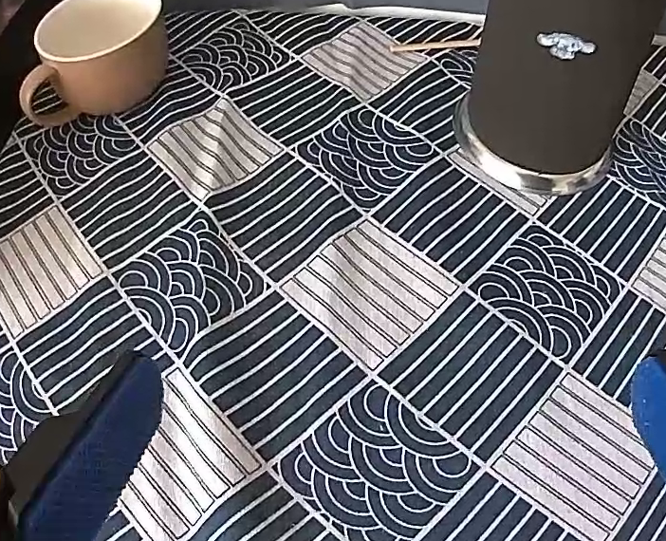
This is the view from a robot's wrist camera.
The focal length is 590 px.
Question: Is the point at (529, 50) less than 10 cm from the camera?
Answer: No

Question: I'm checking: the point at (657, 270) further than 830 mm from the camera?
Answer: No

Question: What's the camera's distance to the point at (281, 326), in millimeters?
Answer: 315 mm

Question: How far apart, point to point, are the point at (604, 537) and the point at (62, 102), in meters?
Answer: 0.437 m

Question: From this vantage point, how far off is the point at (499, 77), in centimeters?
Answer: 32.8 cm

